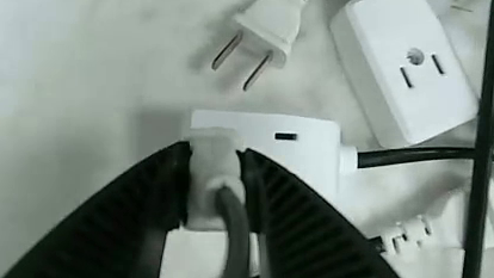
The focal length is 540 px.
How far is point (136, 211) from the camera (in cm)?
10.7
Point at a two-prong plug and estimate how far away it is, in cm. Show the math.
Location: (269, 25)
Endpoints: (245, 10), (297, 35)
Size in the image = √((297 − 245)² + (35 − 10)²) = 58 px
Actual size ≈ 2.0 cm
Distance = focal length × actual size ÷ size in the image = 540 × 2.0 ÷ 58 = 18.6 cm
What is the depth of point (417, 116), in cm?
16.5
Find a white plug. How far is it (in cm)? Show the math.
Location: (409, 82)
Endpoints: (348, 79), (445, 33)
Size in the image = √((445 − 348)² + (79 − 33)²) = 107 px
Actual size ≈ 3.3 cm
Distance = focal length × actual size ÷ size in the image = 540 × 3.3 ÷ 107 = 16.7 cm
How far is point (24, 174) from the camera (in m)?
0.182
